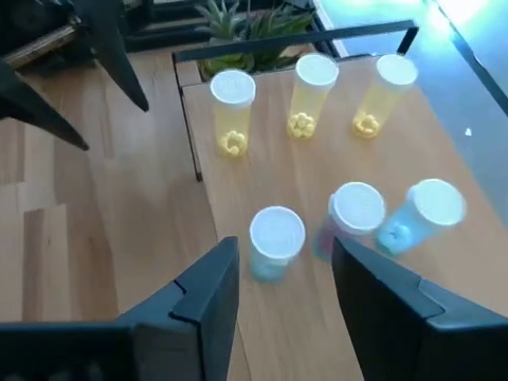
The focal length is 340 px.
which of the yellow bottle at 396,69 and the white cap at 356,200 does the camera see from farther away
Answer:
the yellow bottle
Across, is the white cap at 356,200 bigger than 0.011 meters? Answer yes or no.
Answer:
yes
